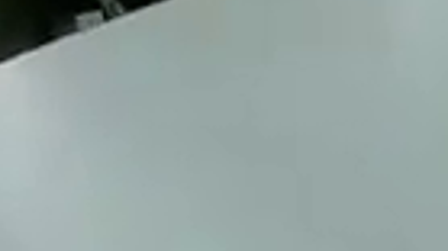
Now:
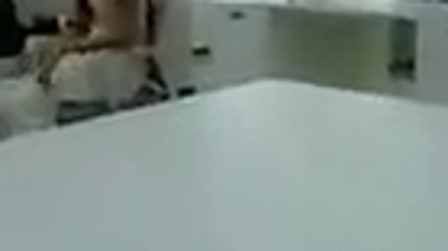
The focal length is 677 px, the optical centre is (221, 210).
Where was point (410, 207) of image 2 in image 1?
out of view
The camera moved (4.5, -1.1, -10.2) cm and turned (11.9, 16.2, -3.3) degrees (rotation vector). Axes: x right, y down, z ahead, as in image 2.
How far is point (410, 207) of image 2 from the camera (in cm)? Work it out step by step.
Match in image 1: out of view, so can't triangulate
Depth by eye ≈ 56.0 cm
